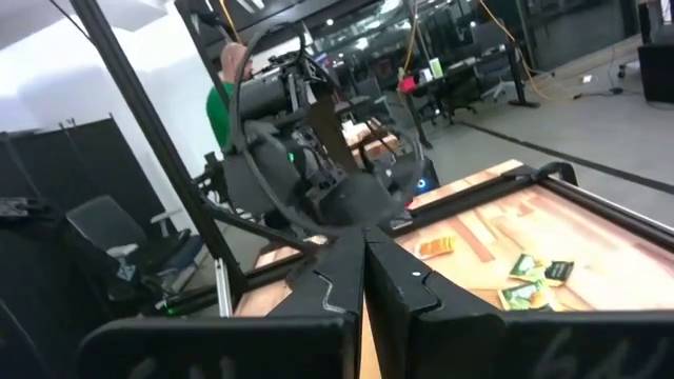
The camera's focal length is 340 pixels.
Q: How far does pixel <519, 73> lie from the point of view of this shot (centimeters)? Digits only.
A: 435.4
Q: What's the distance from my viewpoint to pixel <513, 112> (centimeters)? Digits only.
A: 434.2
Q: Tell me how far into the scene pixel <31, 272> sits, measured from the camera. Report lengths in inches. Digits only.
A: 91.7
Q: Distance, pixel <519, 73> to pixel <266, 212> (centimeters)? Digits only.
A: 495.0
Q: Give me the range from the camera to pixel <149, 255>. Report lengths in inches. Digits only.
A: 98.1
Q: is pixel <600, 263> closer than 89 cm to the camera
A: Yep.
